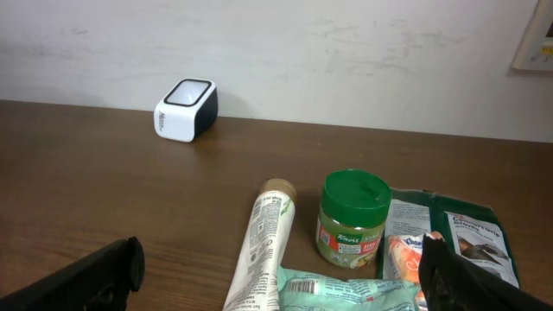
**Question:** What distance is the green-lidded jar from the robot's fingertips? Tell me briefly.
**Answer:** The straight-line distance between the gripper tips and the green-lidded jar is 18.2 centimetres.

